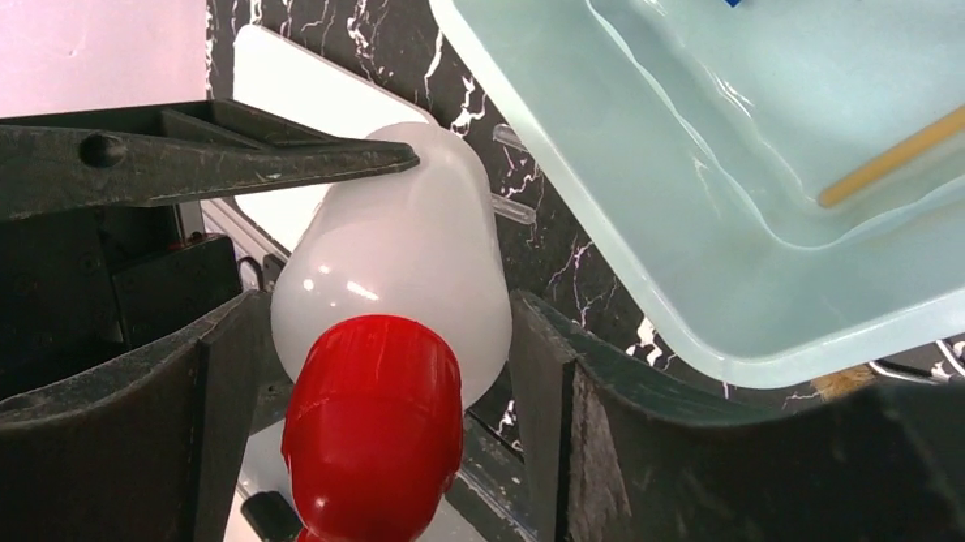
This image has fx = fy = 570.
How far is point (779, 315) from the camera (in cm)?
20.6
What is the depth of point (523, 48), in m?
0.24
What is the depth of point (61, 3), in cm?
59.0
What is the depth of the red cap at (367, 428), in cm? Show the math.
True span ≈ 3.2 cm
Endpoints: (284, 428), (460, 428)
Span in pixels = 460 − 284 = 176 px
Depth = focal length × true span / span in pixels = 570 × 3.2 / 176 = 10.4 cm
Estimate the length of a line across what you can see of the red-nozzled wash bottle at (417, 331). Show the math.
True span ≈ 5.5 cm
Endpoints: (276, 343), (510, 324)
Span in pixels = √((510 − 276)² + (343 − 324)²) = 235 px
